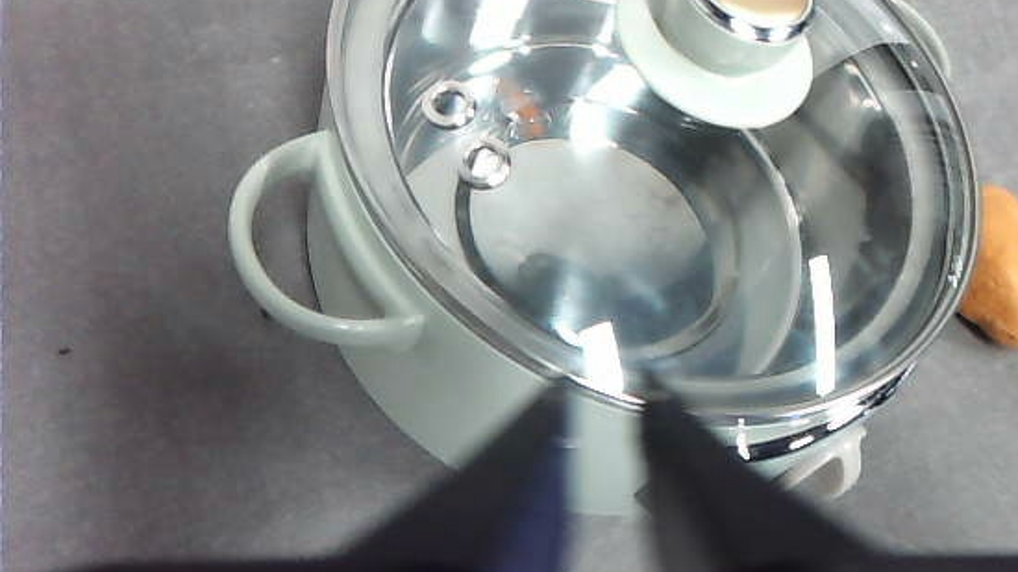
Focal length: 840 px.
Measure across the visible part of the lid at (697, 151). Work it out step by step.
Actual size ≈ 23.7 cm
Opposite edges: (334, 12), (968, 256)
Apparent size = √((968 - 334)² + (256 - 12)²) = 679 px
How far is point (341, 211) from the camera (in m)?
0.26
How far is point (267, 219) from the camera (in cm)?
38.0
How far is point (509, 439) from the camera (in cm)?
10.5
